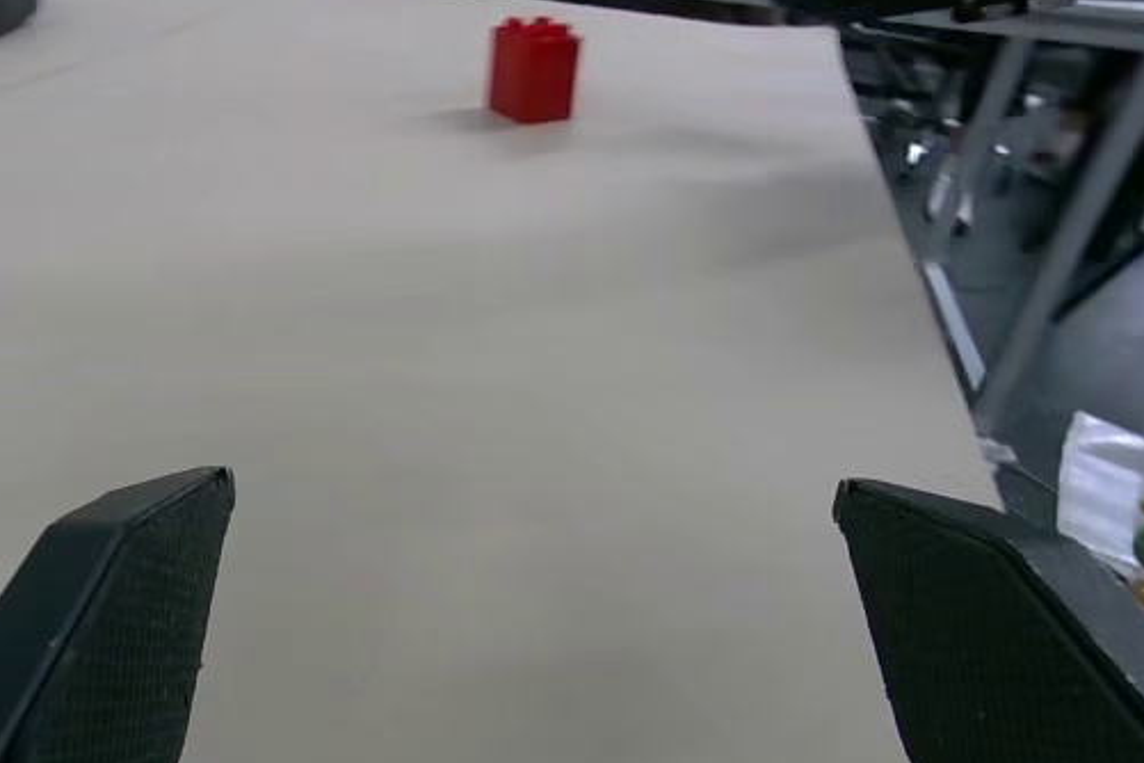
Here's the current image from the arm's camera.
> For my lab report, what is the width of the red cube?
~0.042 m.
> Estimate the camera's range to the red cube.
~0.416 m.
